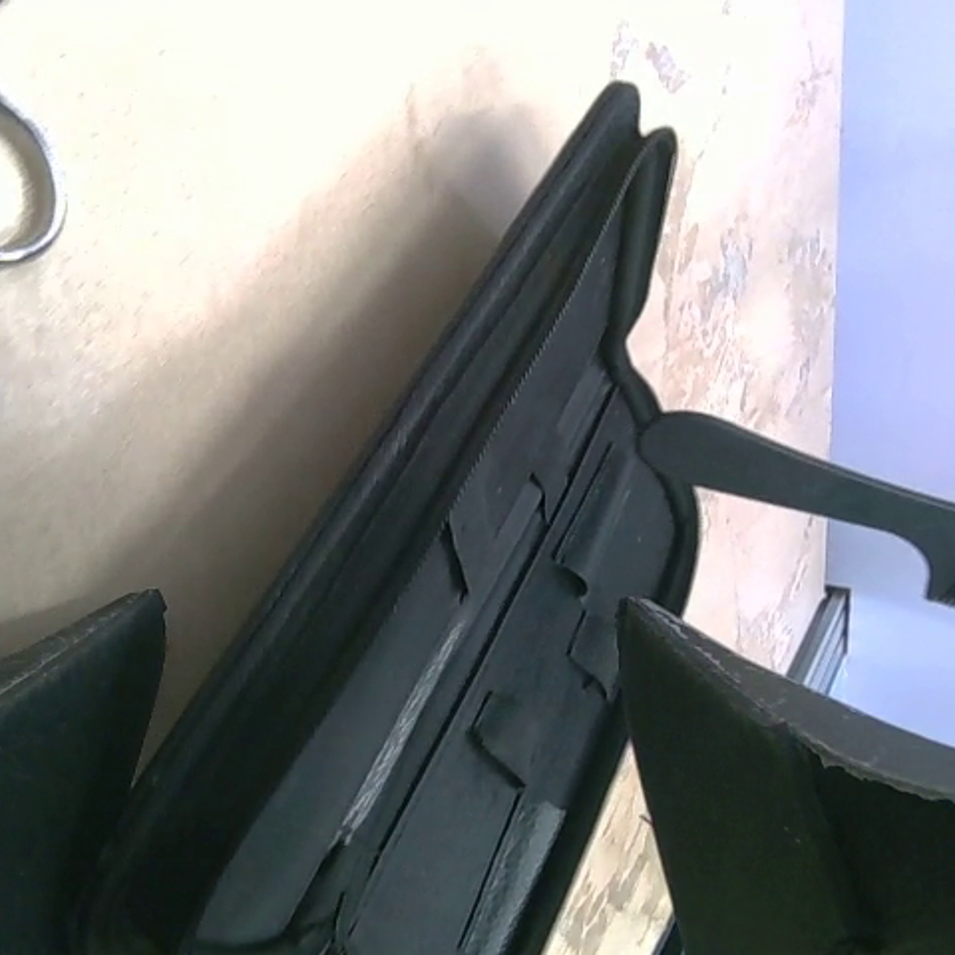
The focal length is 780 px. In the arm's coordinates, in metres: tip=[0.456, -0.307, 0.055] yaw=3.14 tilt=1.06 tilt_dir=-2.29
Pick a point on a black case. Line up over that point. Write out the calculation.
Black case: pixel (384, 776)
Spot straight below the gripper: (351, 602)
Gap right in the image ≈ 0.033 m
Gap up in the image ≈ -0.059 m
Image right, in the arm's axes = (cos(yaw), sin(yaw)) = (cos(3.14), sin(3.14)) = (-1.000, 0.002)
Image up, in the arm's axes = (-sin(yaw), cos(yaw)) = (-0.002, -1.000)
Move = gap right · image right + gap up · image up = 0.033 · (-1.000, 0.002) + (-0.059) · (-0.002, -1.000) = (-0.033, 0.059) m
Goal = tip + move = (0.456, -0.307) + (-0.033, 0.059) = (0.423, -0.248) m
Distance to move = √((-0.033)² + 0.059²) = 0.068 m
Lined up before moving (within 0.02 m)? 0.068 ≥ 0.02, so no
